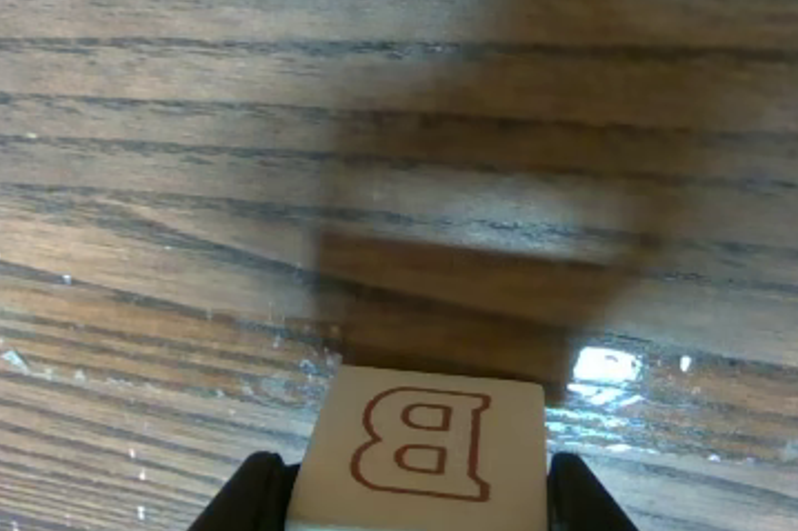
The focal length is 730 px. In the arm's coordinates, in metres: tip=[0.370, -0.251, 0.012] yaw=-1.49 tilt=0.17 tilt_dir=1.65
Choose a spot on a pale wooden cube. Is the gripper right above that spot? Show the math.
Pale wooden cube: pixel (419, 452)
Where the gripper would land: (386, 497)
Gap right in the image ≈ 0.005 m
Gap up in the image ≈ 0.010 m
Image right, in the arm's axes = (cos(yaw), sin(yaw)) = (cos(-1.49), sin(-1.49)) = (0.081, -0.997)
Image up, in the arm's axes = (-sin(yaw), cos(yaw)) = (0.997, 0.081)
Move = gap right · image right + gap up · image up = 0.005 · (0.081, -0.997) + 0.010 · (0.997, 0.081) = (0.010, -0.004) m
New position = tip + move = (0.370, -0.251) + (0.010, -0.004) = (0.380, -0.255) m
Length of the move = √(0.010² + (-0.004)²) = 0.011 m
Lined up (within 0.02 m)? 0.011 < 0.02, so yes
